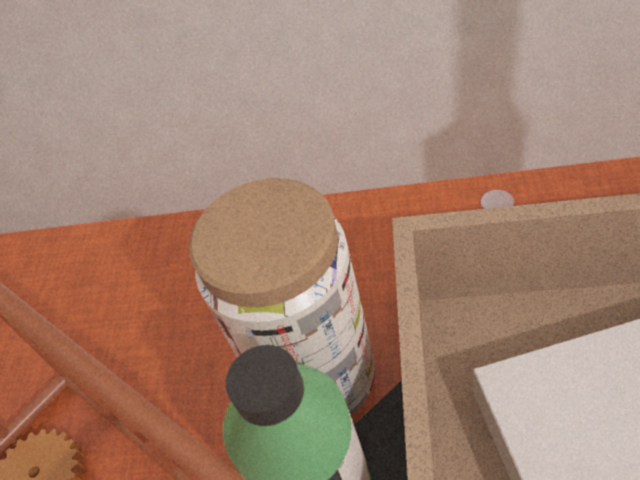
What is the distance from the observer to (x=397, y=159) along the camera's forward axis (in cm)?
82.8

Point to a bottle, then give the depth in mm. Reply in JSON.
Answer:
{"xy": [288, 421], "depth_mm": 265}

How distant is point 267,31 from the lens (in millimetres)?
687

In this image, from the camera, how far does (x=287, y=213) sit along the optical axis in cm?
30.3

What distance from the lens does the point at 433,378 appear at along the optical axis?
392 mm

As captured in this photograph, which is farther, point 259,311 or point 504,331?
point 504,331

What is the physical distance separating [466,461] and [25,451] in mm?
265

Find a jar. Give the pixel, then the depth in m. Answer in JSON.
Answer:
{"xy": [284, 280], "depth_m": 0.280}

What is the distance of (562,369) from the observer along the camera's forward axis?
0.350 m

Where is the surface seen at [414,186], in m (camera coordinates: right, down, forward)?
(0.072, -0.041, 0.498)

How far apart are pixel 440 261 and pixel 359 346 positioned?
81 millimetres

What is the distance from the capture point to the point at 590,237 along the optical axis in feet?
1.228

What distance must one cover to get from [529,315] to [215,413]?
0.675 ft

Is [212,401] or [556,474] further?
[212,401]

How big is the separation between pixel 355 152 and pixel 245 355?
0.578 m

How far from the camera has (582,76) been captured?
2.389ft

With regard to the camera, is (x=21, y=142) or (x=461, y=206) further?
(x=21, y=142)

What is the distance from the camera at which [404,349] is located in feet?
1.071

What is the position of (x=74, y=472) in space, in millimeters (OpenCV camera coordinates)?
(-147, 139, 390)
